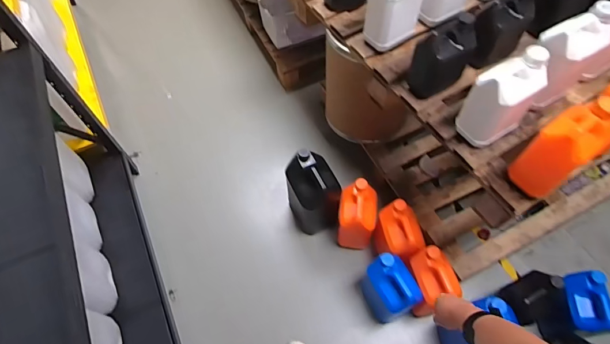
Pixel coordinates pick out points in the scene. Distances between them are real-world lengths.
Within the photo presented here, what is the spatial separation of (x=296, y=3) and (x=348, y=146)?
0.670 meters

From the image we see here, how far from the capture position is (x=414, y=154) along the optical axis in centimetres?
164.5

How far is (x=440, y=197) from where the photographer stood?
1526mm

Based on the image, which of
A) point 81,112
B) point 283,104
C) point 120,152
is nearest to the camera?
point 81,112

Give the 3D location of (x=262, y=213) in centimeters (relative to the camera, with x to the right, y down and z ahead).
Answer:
(-20.3, 19.8, 174.3)

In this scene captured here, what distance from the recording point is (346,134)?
168.6 cm

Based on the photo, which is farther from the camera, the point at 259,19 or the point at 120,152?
the point at 259,19

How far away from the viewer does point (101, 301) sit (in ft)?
3.966

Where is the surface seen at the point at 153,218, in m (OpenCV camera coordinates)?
(-0.684, 0.209, 1.636)

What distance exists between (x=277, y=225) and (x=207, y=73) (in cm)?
103.5

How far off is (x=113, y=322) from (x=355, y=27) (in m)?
1.270

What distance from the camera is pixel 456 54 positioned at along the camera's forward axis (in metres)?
0.967

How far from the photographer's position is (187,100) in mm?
2045

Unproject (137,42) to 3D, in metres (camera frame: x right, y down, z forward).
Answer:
(-1.087, -0.840, 2.359)

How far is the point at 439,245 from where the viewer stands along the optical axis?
145.0cm

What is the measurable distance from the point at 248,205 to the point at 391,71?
0.950 meters

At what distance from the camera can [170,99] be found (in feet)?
6.735

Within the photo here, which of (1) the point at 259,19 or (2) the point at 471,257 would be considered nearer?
(2) the point at 471,257

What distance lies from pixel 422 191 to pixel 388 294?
512mm

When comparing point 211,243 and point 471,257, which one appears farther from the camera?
point 211,243

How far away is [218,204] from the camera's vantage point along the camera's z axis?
1.750 metres

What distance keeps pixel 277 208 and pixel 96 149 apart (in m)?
0.852

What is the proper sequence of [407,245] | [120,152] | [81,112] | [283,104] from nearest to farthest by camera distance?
[407,245] → [81,112] → [120,152] → [283,104]
